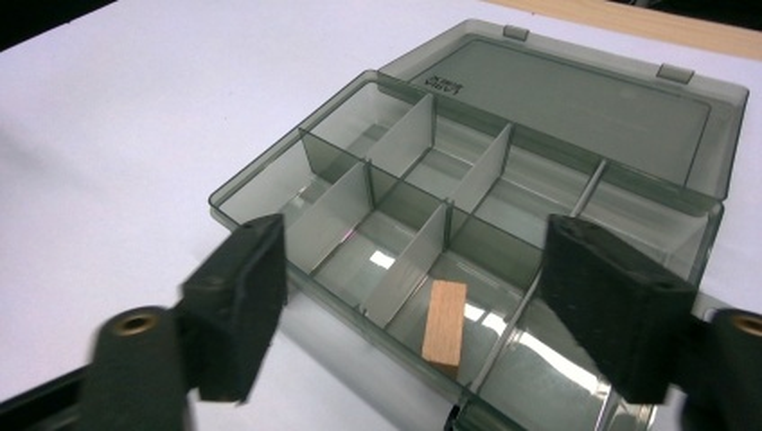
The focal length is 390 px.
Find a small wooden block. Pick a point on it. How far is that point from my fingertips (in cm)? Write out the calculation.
Where the fingertips would meet: pixel (410, 245), depth ~ 11.2 cm
Small wooden block: pixel (444, 325), depth ~ 15.3 cm
Ahead = object depth - fingertip depth = 15.3 - 11.2 = 4.1 cm
Right of the fingertips ~ 1.7 cm
Down from the fingertips ~ 3.5 cm
Distance = sqrt(ahead**2 + right**2 + down**2) = sqrt(4.1**2 + 1.7**2 + 3.5**2) = 5.7 cm
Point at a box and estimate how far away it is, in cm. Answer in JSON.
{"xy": [270, 169], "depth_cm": 21.1}
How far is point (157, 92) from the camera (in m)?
0.321
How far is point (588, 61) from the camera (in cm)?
28.7
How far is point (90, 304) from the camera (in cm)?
20.7
